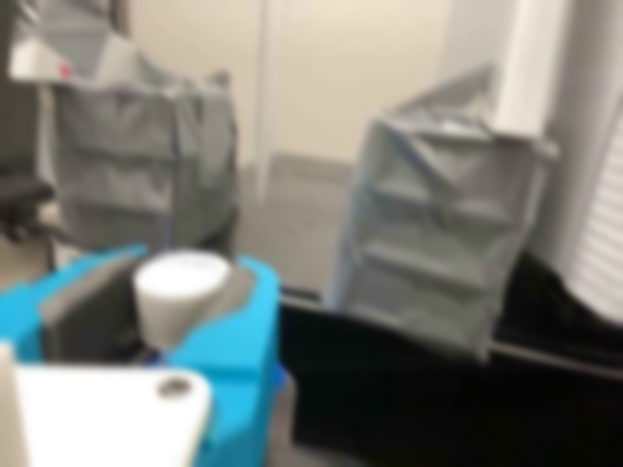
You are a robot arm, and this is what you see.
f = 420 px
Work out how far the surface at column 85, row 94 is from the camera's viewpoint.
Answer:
Approximately 10.6 inches.
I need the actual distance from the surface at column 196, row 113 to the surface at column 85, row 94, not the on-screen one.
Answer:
Approximately 2.6 inches.
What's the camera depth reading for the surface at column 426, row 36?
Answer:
Approximately 27.3 inches.
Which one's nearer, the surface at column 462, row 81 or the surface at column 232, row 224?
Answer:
The surface at column 462, row 81.
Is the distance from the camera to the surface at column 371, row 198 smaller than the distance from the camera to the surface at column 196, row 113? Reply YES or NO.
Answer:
YES.
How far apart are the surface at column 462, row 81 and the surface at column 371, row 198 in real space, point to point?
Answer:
Approximately 3.8 inches.
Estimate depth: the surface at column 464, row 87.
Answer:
Approximately 10.0 inches.
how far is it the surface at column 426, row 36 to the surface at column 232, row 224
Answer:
Approximately 20.0 inches.
